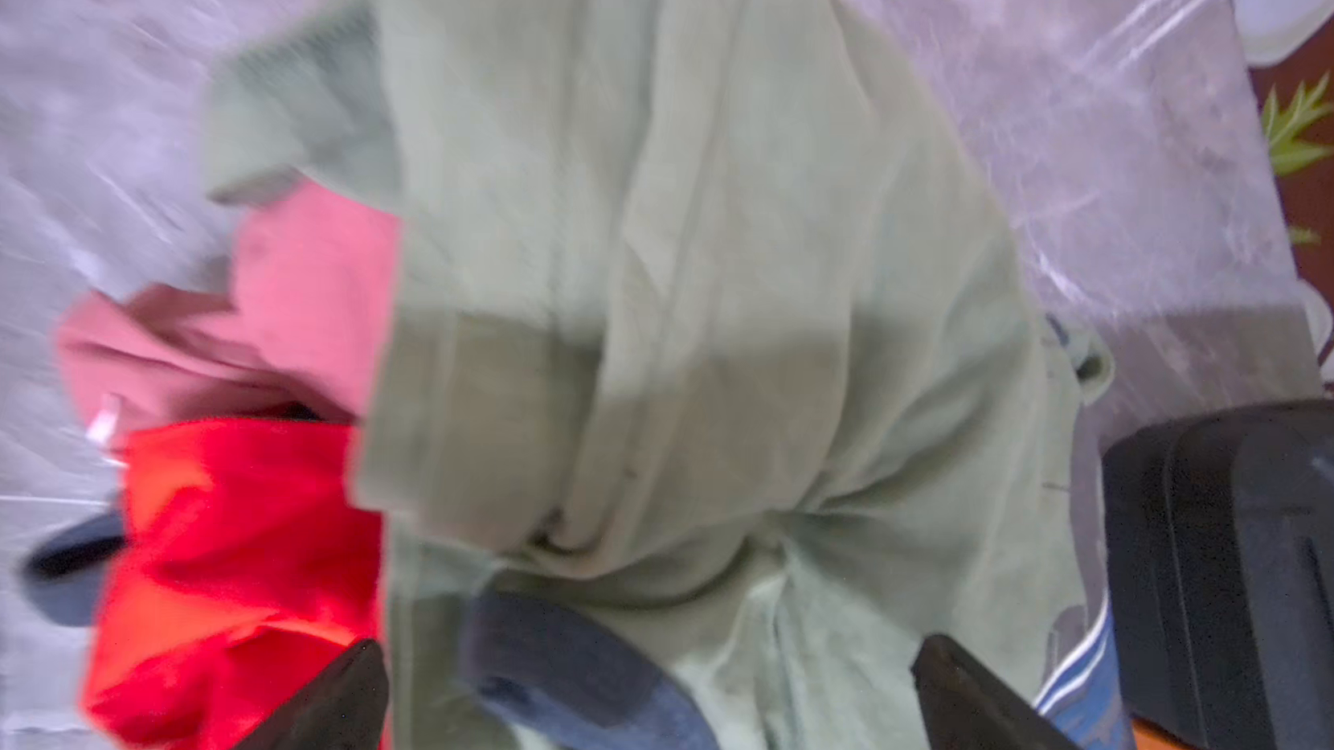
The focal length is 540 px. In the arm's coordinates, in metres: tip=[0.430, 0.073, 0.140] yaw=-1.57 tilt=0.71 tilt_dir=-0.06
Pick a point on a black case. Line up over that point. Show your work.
Black case: at (1263, 507)
Where the gripper would land: (637, 630)
Gap right in the image ≈ 0.206 m
Gap up in the image ≈ 0.023 m
Image right, in the arm's axes = (cos(yaw), sin(yaw)) = (cos(-1.57), sin(-1.57)) = (0.001, -1.000)
Image up, in the arm's axes = (-sin(yaw), cos(yaw)) = (1.000, 0.001)
Move = gap right × image right + gap up × image up = 0.206 × (0.001, -1.000) + 0.023 × (1.000, 0.001) = (0.023, -0.206) m
New position = tip + move = (0.430, 0.073) + (0.023, -0.206) = (0.453, -0.133) m
Length of the move = √(0.023² + (-0.206)²) = 0.207 m
Lined up to begin with (within 0.02 m)? 0.207 ≥ 0.02, so no
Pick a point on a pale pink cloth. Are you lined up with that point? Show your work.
Pale pink cloth: at (176, 356)
Where the gripper would land: (637, 630)
Gap right in the image ≈ -0.123 m
Gap up in the image ≈ 0.063 m
Image right, in the arm's axes = (cos(yaw), sin(yaw)) = (cos(-1.57), sin(-1.57)) = (0.001, -1.000)
Image up, in the arm's axes = (-sin(yaw), cos(yaw)) = (1.000, 0.001)
Move = gap right × image right + gap up × image up = -0.123 × (0.001, -1.000) + 0.063 × (1.000, 0.001) = (0.063, 0.123) m
New position = tip + move = (0.430, 0.073) + (0.063, 0.123) = (0.493, 0.196) m
Length of the move = √(0.063² + 0.123²) = 0.138 m
Lined up (within 0.02 m)? 0.138 ≥ 0.02, so no
